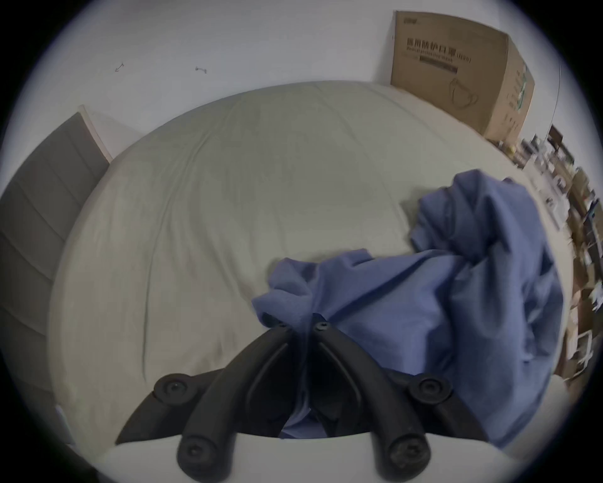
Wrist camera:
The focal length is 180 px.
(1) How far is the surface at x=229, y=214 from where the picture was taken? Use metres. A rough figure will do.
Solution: 0.17 m
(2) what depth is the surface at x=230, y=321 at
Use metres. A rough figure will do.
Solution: 0.12 m
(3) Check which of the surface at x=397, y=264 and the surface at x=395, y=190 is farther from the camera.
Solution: The surface at x=395, y=190
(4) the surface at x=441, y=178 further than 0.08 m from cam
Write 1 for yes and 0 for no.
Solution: 1
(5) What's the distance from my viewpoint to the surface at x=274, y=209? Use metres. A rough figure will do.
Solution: 0.17 m
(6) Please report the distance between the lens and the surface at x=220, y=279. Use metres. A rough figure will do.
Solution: 0.14 m
